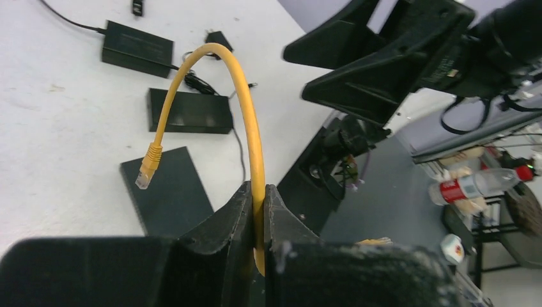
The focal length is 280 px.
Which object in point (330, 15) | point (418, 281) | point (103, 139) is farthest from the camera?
point (330, 15)

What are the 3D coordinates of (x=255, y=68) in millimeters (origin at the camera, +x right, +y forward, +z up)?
(-30, 614, 196)

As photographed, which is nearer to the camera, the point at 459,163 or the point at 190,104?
the point at 190,104

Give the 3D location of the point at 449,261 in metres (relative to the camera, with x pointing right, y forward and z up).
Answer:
(0.483, 0.733, -0.281)

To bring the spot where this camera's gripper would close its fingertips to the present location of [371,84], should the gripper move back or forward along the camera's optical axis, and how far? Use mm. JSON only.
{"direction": "forward", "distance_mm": 76}

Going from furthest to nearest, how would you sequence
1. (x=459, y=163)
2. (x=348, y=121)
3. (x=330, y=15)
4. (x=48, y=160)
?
(x=459, y=163), (x=330, y=15), (x=348, y=121), (x=48, y=160)

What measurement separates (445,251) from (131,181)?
0.782 meters

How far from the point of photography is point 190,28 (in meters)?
0.558

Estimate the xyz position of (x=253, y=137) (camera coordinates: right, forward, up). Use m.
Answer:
(-0.007, 0.116, 0.008)

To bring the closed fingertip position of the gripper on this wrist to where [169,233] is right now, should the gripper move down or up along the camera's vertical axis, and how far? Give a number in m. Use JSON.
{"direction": "down", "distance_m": 0.090}

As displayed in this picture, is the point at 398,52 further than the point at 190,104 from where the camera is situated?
No

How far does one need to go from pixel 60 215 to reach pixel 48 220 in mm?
13

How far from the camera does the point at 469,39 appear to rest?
0.809 feet

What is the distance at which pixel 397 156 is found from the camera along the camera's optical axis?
0.789 metres

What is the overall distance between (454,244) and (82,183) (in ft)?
2.835

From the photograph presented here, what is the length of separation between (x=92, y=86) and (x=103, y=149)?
104 mm

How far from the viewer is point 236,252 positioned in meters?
0.072

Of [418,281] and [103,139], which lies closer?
[418,281]

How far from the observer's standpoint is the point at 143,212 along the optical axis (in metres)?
0.374

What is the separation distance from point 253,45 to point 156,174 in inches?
15.34

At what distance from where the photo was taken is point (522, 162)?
3.966 ft

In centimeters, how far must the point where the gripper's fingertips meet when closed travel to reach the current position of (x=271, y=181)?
38.3

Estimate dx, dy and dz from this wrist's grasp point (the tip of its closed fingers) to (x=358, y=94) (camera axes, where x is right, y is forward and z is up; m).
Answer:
(0.080, 0.081, 0.069)

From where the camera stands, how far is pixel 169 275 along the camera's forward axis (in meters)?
0.036

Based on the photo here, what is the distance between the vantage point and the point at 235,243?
73mm

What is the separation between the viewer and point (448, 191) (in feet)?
2.492

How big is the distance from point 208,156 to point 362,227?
0.380 metres
